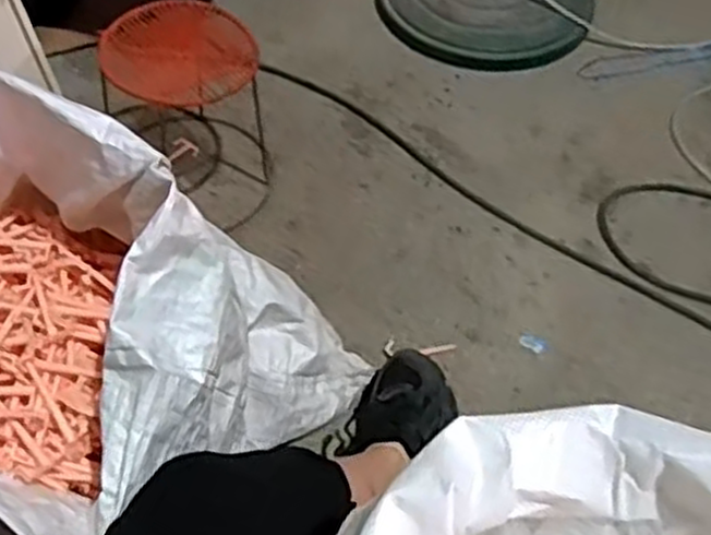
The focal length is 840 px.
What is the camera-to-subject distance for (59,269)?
0.866 m

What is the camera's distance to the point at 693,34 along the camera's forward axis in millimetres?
1645

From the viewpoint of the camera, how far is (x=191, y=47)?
122.0cm

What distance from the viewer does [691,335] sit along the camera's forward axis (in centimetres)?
123.5

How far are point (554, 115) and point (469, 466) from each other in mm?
1094

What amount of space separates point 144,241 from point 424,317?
1.955 ft

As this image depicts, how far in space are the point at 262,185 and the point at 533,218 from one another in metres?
0.427

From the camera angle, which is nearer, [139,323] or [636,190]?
[139,323]

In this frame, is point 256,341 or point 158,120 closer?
point 256,341

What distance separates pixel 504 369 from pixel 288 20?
2.718ft

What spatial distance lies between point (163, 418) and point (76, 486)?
159mm

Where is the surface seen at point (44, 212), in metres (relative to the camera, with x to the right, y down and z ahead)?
(-0.355, -0.063, 0.916)

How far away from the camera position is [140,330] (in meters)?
0.707

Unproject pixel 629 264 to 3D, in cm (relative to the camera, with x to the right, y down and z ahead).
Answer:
(39.7, -0.5, 130.6)

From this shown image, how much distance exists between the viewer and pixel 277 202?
52.22 inches

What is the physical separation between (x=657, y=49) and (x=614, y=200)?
372 millimetres

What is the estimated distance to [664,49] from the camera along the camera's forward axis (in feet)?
5.309

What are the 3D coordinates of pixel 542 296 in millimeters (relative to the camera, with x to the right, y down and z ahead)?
(264, 41, 1263)

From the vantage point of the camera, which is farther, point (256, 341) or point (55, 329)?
point (256, 341)

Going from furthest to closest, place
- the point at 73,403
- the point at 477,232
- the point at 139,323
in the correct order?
the point at 477,232 → the point at 73,403 → the point at 139,323

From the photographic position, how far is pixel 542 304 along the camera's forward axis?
125.3 cm

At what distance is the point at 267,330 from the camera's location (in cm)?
105.4

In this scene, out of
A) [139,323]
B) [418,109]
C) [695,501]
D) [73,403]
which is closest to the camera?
[695,501]
